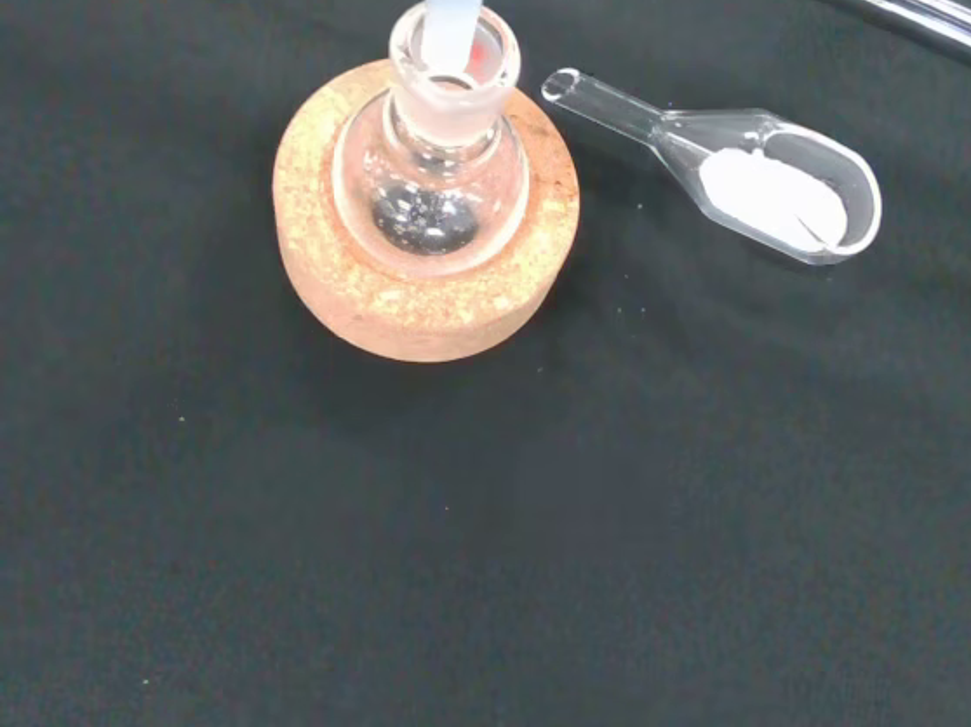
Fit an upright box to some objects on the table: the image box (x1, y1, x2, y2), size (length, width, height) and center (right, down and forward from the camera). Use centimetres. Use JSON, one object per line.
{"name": "glass scoop", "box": [541, 68, 881, 264], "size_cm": [10.5, 3.0, 2.5], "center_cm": [6.6, -6.0, 30.7]}

